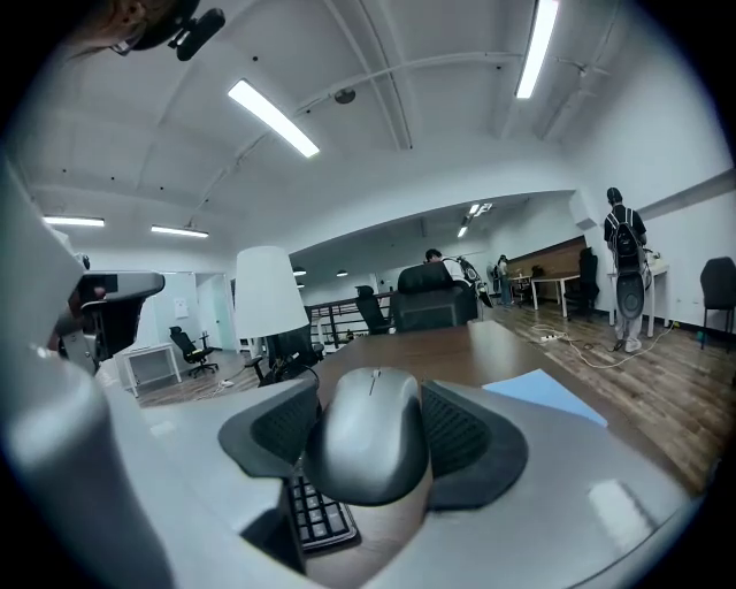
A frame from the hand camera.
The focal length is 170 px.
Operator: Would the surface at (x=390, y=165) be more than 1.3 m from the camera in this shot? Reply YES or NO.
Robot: YES.
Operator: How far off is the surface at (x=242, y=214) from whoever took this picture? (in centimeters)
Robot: Maybe 388.4 cm.
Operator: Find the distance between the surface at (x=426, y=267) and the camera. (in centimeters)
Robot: 112.1 cm or so.
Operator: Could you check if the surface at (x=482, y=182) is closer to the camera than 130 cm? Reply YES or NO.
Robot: NO.
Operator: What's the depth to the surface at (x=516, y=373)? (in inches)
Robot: I'd estimate 12.8 in.
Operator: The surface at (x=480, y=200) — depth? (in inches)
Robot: Somewhere near 91.7 in.
